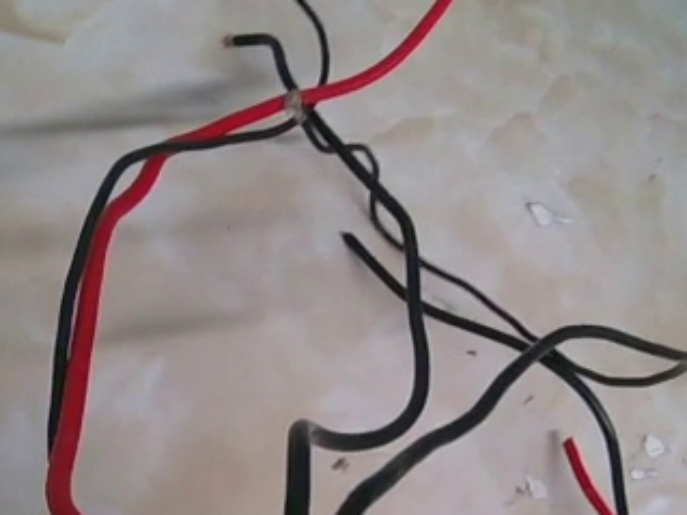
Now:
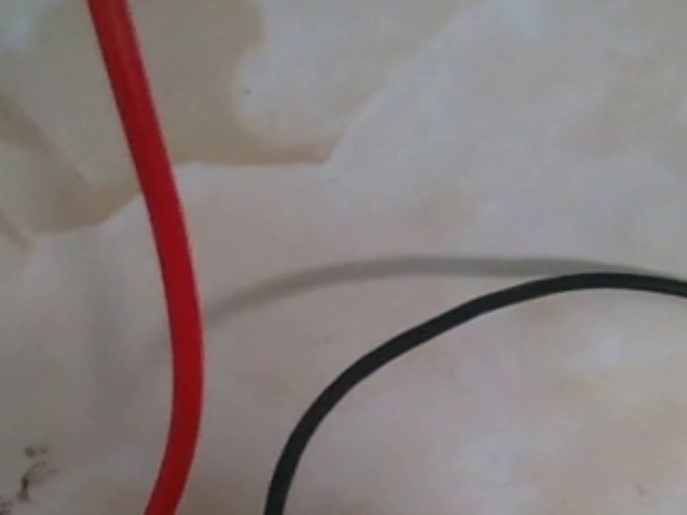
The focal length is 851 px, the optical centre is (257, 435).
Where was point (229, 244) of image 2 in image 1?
[11, 72]
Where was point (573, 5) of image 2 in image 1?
out of view
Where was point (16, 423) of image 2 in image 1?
out of view
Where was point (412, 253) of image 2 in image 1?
[108, 94]
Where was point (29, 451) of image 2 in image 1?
out of view
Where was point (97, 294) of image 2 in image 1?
out of view
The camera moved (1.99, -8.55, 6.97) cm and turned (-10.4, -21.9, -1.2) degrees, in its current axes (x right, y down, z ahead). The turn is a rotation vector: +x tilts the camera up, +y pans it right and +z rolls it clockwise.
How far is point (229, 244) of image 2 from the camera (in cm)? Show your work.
In image 1: (11, 72)
Lens distortion: small
Without the rotation = (11, 72) rotated by (10.4, 21.9, 1.2) degrees = (346, -114)
Disparity in y = -114 − 244 = -358 px
Pixels from centre = -114 − 435 = -549 px
Depth = (focal length × move down − pixels from centre × move ahead) / disparity = (851 × (-8.55) − (-549) × 6.97) / (-358) = (-7276.05 − (-3826.53)) / (-358) = -3449.52 / (-358) = 9.6 cm
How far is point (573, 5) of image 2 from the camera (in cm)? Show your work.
In image 1: out of view, so can't triangulate
Estimated depth ≈ 9.8 cm
